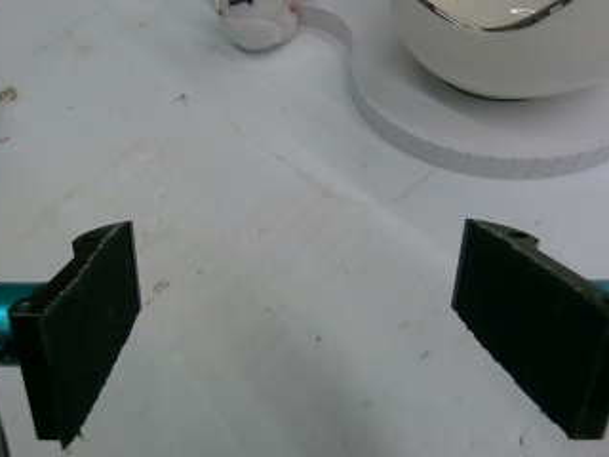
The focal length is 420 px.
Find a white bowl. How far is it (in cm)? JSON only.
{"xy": [507, 48], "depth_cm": 17.3}
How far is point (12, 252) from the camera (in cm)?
23.9
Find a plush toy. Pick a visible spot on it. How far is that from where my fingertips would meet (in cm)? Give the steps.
Where the fingertips would meet: pixel (285, 252), depth ≈ 11.2 cm
Plush toy: pixel (259, 21), depth ≈ 27.6 cm
Ahead = object depth - fingertip depth = 27.6 - 11.2 = 16.4 cm
Right of the fingertips ≈ -0.4 cm
Down from the fingertips ≈ -14.4 cm
Total distance = sqrt(ahead^2 + right^2 + down^2) = sqrt(16.4^2 + (-0.4)^2 + (-14.4)^2) = 21.8 cm
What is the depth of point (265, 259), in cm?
20.6
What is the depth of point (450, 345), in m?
0.17
